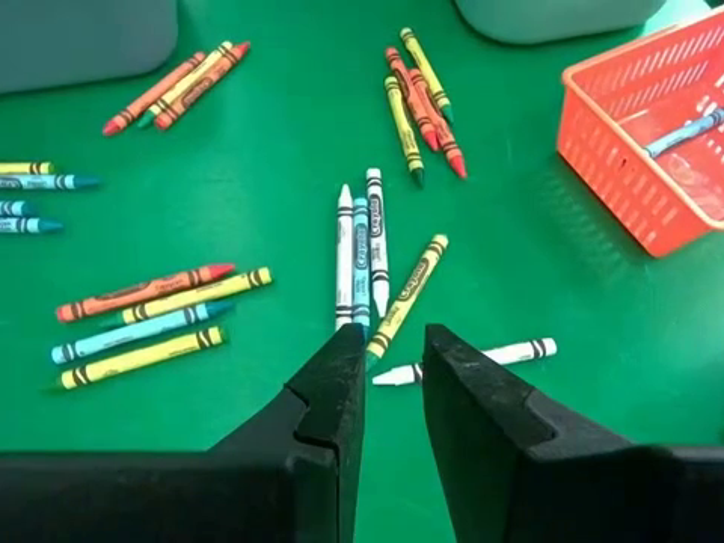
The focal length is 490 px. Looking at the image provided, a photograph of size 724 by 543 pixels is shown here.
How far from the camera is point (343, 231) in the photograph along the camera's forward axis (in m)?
0.271

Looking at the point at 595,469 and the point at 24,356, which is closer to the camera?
the point at 595,469

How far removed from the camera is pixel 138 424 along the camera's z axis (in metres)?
0.231

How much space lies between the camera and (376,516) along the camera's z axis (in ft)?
0.704

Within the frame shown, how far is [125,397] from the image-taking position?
9.32 inches

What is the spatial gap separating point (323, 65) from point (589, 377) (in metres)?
0.262

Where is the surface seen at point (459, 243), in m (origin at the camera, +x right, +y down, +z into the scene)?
(0.055, -0.016, 0.278)

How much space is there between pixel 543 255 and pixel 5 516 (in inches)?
10.78

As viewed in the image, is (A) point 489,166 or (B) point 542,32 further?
(B) point 542,32

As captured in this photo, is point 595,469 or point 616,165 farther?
point 616,165

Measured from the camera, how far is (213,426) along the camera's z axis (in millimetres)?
231

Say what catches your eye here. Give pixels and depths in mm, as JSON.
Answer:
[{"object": "white crayon", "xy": [519, 353], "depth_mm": 244}, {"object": "blue crayon", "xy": [687, 130], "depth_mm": 305}, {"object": "orange basket", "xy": [631, 181], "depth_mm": 254}]

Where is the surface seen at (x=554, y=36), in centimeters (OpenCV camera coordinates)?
(13.6, -16.6, 34.4)

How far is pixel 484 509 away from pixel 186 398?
0.196m

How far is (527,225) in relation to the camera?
0.285 m

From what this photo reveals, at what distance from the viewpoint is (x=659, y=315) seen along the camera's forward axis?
0.260m

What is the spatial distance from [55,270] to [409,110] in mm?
235

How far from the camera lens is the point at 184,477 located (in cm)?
3.4
